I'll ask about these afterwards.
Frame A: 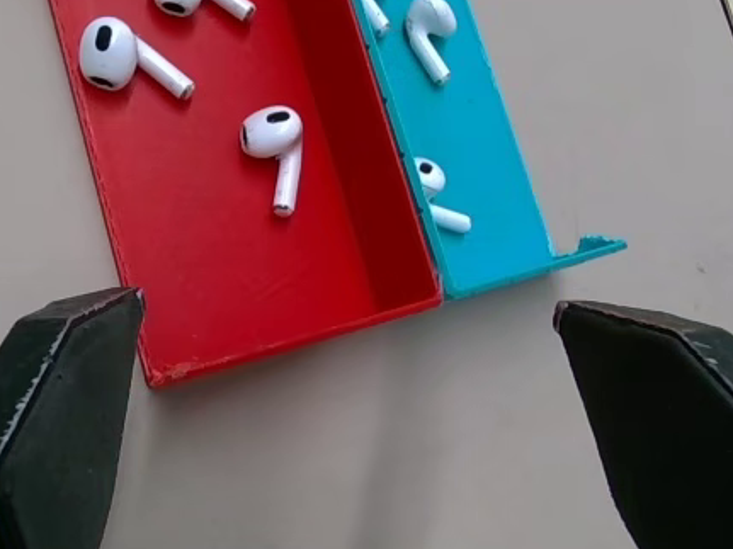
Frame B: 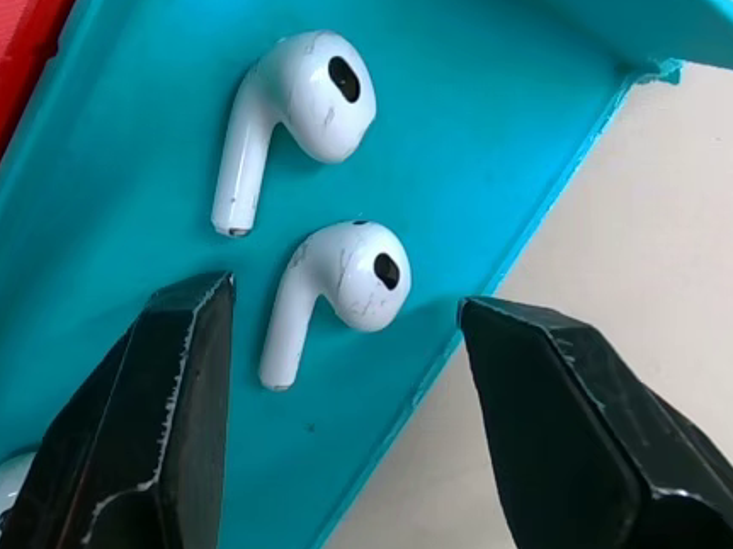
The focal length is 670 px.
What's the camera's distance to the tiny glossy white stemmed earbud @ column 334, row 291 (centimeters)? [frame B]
9.2cm.

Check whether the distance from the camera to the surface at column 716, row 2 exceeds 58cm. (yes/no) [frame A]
No.

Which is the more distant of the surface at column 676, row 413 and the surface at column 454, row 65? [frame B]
The surface at column 454, row 65, it's more distant.

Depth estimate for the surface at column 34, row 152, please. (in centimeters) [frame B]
7.9cm.

